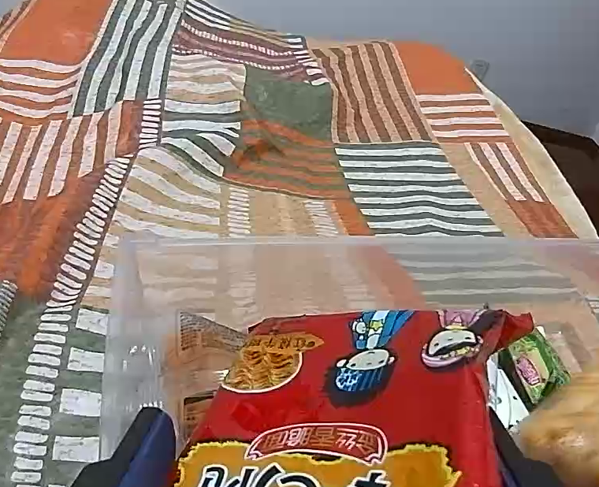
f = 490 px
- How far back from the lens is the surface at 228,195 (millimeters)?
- 386 mm
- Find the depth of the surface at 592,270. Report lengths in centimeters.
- 23.0 cm
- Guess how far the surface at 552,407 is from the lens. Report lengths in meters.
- 0.141 m
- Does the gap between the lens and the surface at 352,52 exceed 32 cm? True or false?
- true
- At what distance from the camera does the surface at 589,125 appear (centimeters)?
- 201.9 cm
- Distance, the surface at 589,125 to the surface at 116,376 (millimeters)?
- 2472 mm
